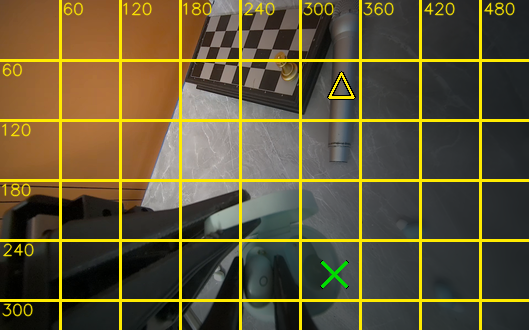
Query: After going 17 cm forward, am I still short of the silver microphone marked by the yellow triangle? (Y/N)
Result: Y
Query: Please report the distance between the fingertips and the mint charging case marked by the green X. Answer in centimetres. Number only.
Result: 3.8
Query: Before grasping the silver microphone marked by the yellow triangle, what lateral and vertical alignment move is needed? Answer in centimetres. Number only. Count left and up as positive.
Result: [-12.6, 5.6]
